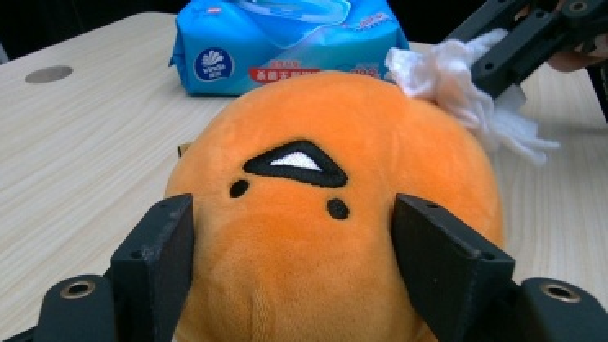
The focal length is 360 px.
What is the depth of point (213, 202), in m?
0.090
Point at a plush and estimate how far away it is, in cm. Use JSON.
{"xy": [301, 323], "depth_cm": 7.4}
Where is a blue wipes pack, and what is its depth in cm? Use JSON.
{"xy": [250, 43], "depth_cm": 29.4}
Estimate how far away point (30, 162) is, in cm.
26.4
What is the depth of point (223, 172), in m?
0.093
